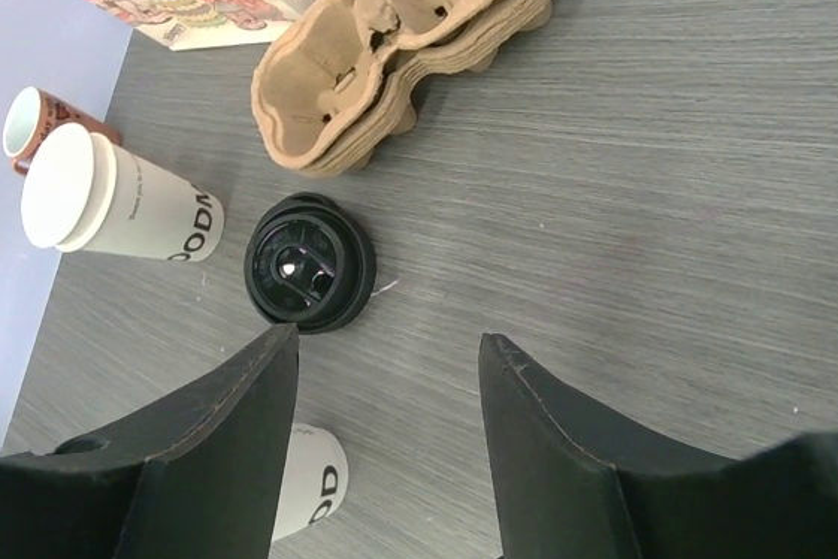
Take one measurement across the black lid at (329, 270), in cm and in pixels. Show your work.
Actual size: about 8.7 cm
Opposite edges: (250, 243), (373, 285)
Size in the image = sqrt((373 - 250)^2 + (285 - 243)^2) = 130 px
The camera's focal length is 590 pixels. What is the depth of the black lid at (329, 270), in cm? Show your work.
Distance = focal length * actual size / size in the image = 590 * 8.7 / 130 = 39.5 cm
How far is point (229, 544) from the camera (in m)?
0.092
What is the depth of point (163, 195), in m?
0.439
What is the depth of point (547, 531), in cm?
8.4
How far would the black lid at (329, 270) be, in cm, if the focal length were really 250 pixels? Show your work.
Distance = focal length * actual size / size in the image = 250 * 8.7 / 130 = 16.7 cm
